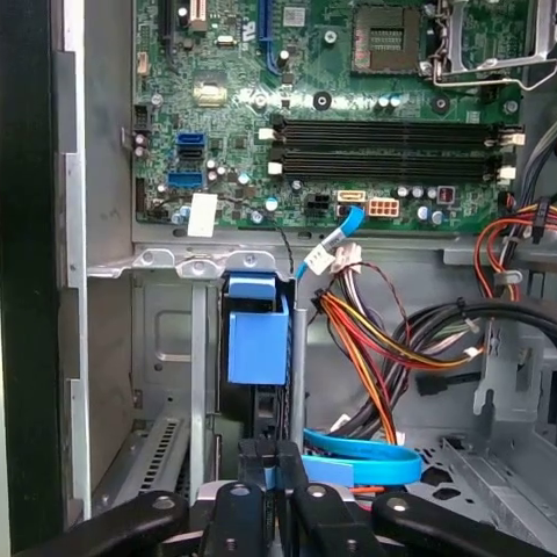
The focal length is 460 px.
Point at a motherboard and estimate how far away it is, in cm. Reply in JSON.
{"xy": [301, 110], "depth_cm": 29.3}
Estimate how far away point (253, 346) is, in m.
0.17
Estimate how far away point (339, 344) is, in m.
0.26
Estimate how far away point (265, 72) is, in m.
0.29
